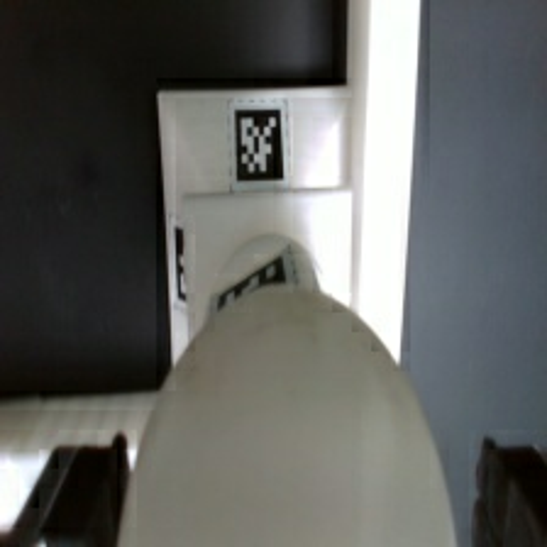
At which pixel can you see a bulb, and how far away, in cm? If it isn't there, say "absent". -> <294, 404>, 6.2 cm
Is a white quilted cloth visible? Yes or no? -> no
